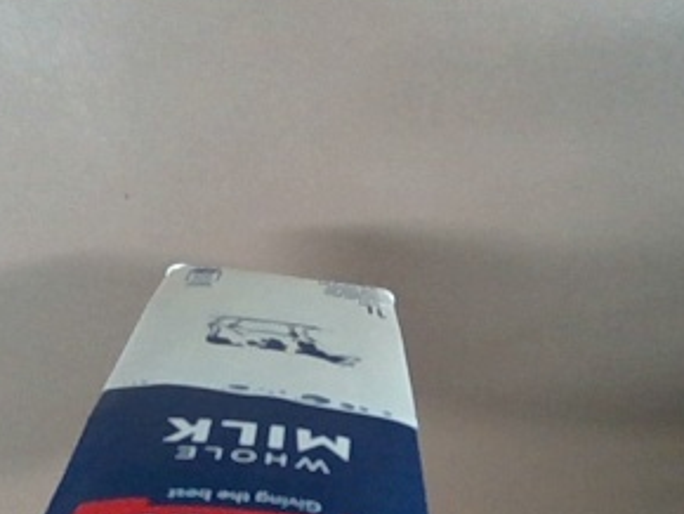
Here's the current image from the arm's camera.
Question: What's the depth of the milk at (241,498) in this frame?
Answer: The camera is 0.152 m from the milk at (241,498).

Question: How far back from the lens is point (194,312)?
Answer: Looks like 0.242 m.

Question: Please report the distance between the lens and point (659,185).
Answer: It's 0.406 m away.

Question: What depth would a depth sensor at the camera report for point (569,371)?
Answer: 0.422 m.

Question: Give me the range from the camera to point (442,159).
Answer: It's about 0.399 m away.

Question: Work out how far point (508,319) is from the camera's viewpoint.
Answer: The depth is 0.416 m.

